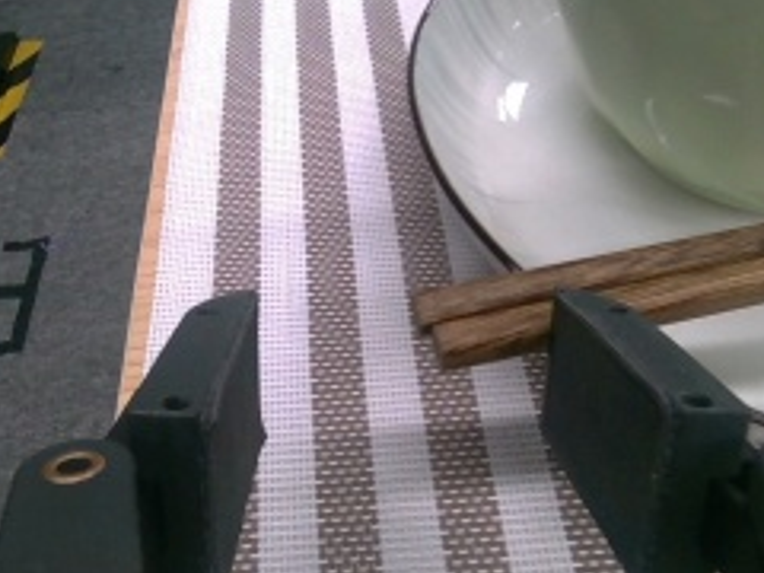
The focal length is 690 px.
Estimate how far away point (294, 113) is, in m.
0.20
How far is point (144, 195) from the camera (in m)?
1.07
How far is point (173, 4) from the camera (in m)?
1.38
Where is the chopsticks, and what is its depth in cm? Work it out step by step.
Location: (711, 249)
Edge pixels: (709, 233), (724, 311)
Span in the image = √((724 - 709)² + (311 - 233)²) = 79 px
Physical span ≈ 1.2 cm
Distance = focal length · physical span / span in the image = 690 · 1.2 / 79 = 10.5 cm
